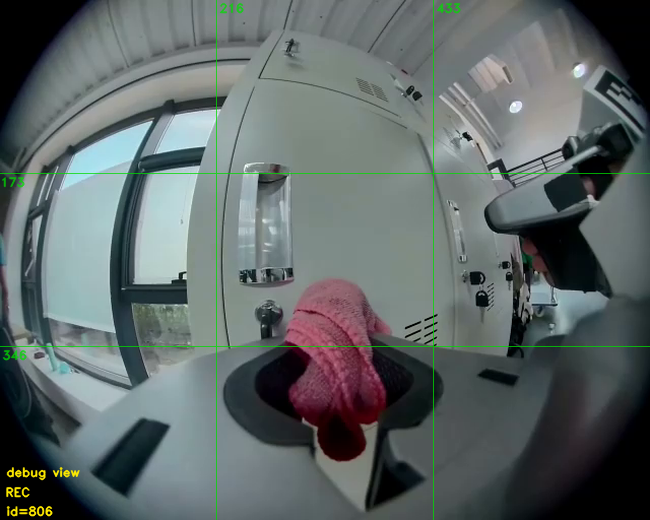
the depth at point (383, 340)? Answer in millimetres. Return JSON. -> {"answer_mm": 85}
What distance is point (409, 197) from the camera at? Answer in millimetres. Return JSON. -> {"answer_mm": 183}
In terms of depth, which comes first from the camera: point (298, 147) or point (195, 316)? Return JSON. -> {"answer": "point (195, 316)"}
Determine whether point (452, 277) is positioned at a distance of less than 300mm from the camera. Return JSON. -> {"answer": true}
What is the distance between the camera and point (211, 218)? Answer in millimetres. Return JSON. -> {"answer_mm": 105}
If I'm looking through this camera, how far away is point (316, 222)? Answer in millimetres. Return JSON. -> {"answer_mm": 135}
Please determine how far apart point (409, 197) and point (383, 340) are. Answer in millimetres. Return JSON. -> {"answer_mm": 182}
